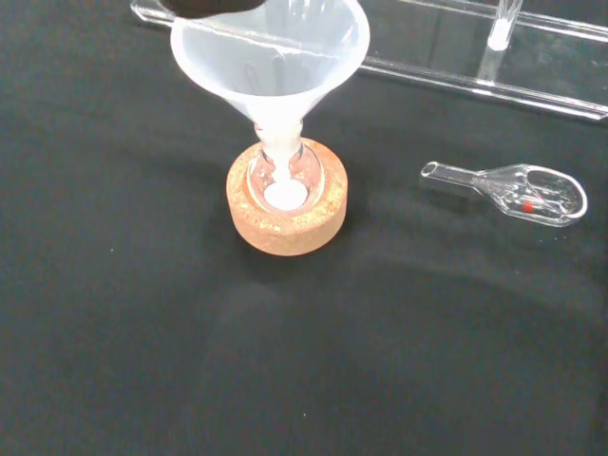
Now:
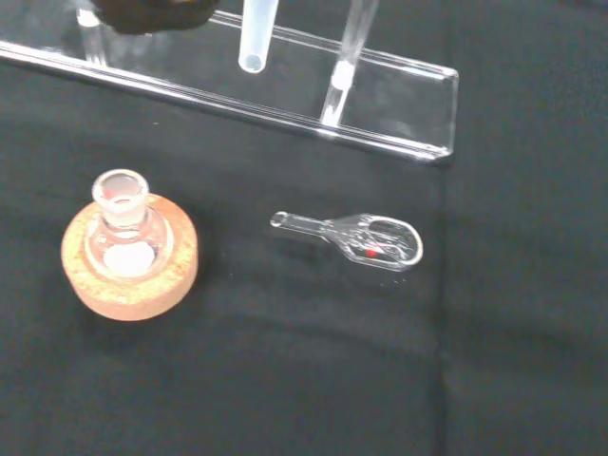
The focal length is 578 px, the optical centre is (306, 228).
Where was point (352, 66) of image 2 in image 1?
[509, 26]
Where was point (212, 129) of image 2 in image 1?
[364, 88]
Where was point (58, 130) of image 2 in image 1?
hidden
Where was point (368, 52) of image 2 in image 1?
[526, 16]
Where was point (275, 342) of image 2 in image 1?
[422, 287]
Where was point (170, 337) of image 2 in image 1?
[319, 274]
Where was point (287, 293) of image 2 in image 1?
[436, 241]
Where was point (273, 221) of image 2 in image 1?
[423, 171]
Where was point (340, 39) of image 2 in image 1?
[496, 4]
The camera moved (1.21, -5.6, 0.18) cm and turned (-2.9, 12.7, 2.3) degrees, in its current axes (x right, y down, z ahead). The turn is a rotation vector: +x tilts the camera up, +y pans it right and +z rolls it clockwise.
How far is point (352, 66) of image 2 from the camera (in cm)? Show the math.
In image 1: (509, 26)
Lens distortion: small
With the camera's turn undone = (509, 26) rotated by (2.9, -12.7, -2.3) degrees = (367, -2)
Parallax in y = -2 − 66 = -68 px
Pixels from centre = -2 − 228 = -230 px
Depth = (focal length × move down − pixels from centre × move ahead) / parallax = (578 × (-5.6) − (-230) × 0.18) / (-68) = (-3236.8 − (-41.4)) / (-68) = -3195.4 / (-68) = 47.0 cm
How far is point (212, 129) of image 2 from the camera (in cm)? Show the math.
In image 1: (364, 88)
Lens distortion: small
With the camera's turn undone = (364, 88) rotated by (2.9, -12.7, -2.3) degrees = (229, 56)
Parallax in y = 56 − 129 = -73 px
Pixels from centre = 56 − 228 = -172 px
Depth = (focal length × move down − pixels from centre × move ahead) / parallax = (578 × (-5.6) − (-172) × 0.18) / (-73) = (-3236.8 − (-30.96)) / (-73) = -3205.84 / (-73) = 43.9 cm
